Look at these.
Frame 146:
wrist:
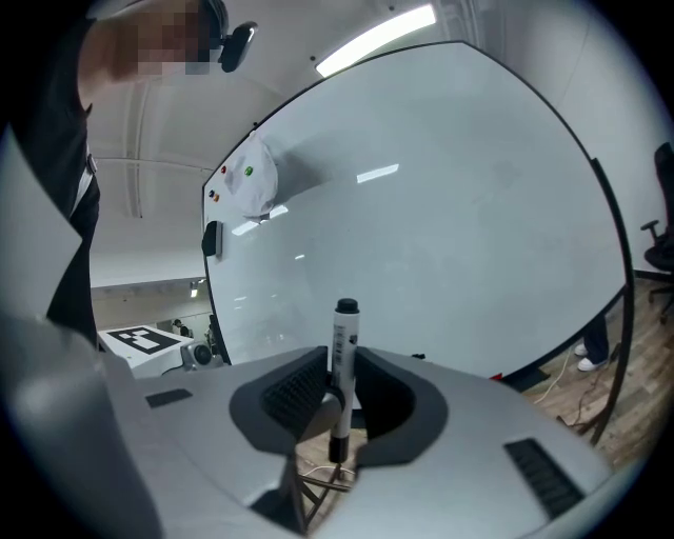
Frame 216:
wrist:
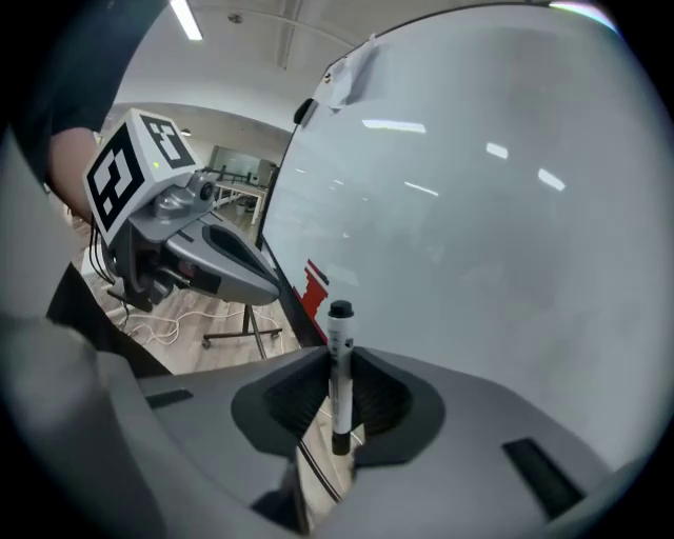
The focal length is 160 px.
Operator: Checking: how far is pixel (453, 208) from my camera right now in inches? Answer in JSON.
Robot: {"value_in": 5.7}
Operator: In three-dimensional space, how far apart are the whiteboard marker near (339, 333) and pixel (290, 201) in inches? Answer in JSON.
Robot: {"value_in": 19.6}
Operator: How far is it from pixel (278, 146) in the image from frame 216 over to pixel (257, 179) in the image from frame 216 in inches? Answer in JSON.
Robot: {"value_in": 48.7}
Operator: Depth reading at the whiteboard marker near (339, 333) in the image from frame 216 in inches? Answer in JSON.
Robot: {"value_in": 3.9}
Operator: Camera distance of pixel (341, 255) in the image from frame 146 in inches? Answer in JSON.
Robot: {"value_in": 11.6}
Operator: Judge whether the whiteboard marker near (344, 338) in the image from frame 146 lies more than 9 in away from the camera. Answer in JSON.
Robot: {"value": false}
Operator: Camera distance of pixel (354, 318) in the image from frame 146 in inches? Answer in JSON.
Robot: {"value_in": 3.9}
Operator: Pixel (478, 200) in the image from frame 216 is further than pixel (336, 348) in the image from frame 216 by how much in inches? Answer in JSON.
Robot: {"value_in": 0.9}
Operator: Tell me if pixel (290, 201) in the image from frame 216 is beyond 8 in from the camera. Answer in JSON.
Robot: {"value": true}
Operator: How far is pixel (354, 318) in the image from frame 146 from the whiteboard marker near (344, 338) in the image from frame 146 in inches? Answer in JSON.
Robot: {"value_in": 0.6}
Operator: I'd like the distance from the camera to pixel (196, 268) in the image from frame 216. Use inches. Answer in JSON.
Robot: {"value_in": 3.4}
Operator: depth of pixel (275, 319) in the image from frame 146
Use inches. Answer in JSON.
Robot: {"value_in": 14.1}
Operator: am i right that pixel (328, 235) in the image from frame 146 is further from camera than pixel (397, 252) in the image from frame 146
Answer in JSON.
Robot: {"value": true}
